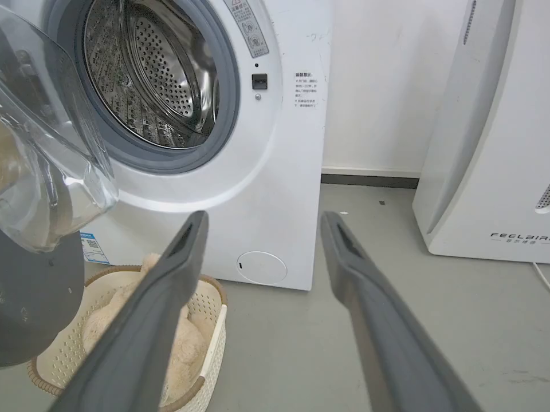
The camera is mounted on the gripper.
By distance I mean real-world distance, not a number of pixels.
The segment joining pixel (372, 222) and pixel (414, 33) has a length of 53 cm.
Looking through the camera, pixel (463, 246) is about 72 cm away.
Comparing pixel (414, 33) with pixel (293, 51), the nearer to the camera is pixel (293, 51).
